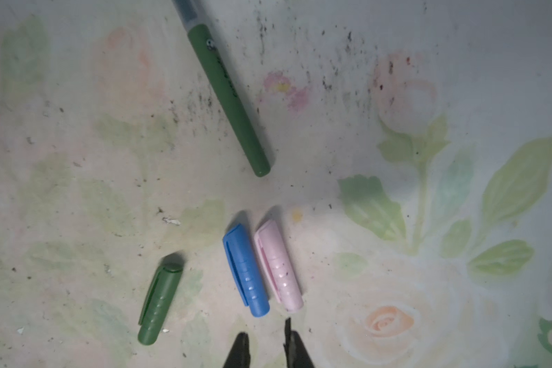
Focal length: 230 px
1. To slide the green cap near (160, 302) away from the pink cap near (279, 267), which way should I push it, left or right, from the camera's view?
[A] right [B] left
[B]
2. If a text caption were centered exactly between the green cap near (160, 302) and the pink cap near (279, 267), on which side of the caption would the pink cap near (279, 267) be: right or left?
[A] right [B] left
[A]
